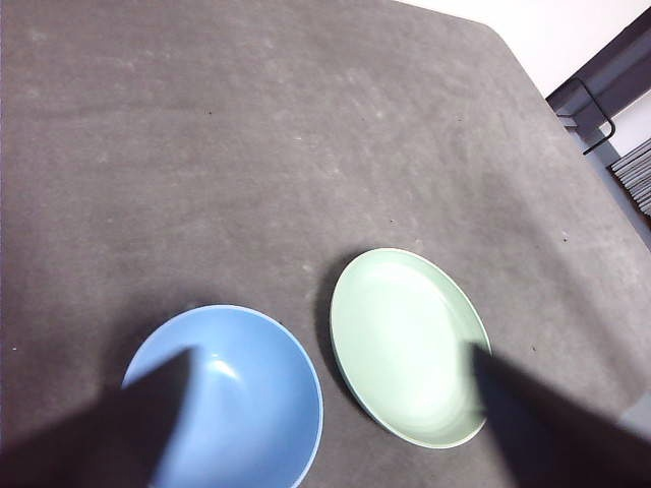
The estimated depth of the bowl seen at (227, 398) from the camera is 35 centimeters.
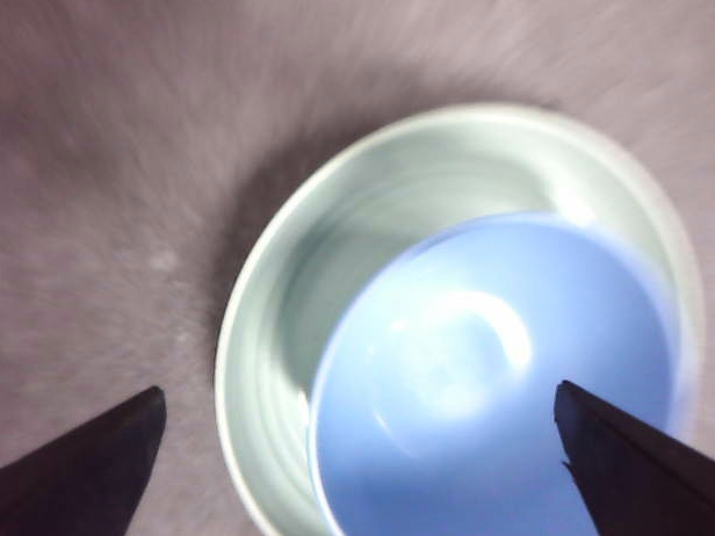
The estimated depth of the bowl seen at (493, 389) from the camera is 23 centimeters.
